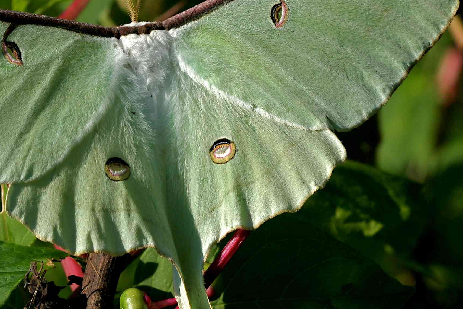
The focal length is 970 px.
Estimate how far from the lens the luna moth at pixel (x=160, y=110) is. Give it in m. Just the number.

0.168

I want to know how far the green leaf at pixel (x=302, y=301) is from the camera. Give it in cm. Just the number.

16.8

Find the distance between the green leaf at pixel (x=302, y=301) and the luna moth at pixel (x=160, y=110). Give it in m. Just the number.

0.041

